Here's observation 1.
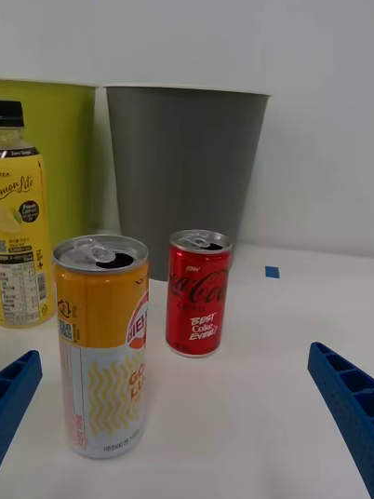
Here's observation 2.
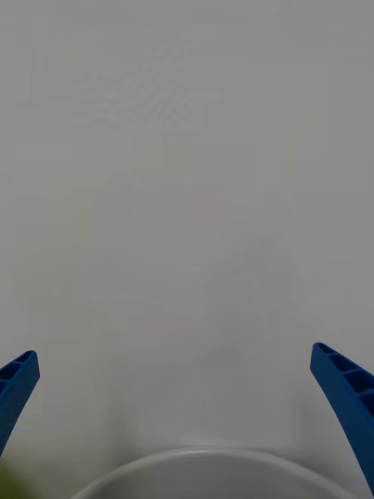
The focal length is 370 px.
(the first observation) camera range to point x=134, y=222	457 mm
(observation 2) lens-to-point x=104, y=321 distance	208 mm
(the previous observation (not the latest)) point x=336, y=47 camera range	502 mm
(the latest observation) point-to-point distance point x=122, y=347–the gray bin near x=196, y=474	94 mm
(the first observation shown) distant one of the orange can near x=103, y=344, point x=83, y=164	Point x=83, y=164
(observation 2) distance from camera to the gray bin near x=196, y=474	225 mm
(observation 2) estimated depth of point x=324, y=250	178 mm
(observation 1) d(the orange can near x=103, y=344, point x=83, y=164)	364 mm
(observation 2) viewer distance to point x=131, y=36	160 mm
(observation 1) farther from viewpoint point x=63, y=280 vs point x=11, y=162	Point x=11, y=162
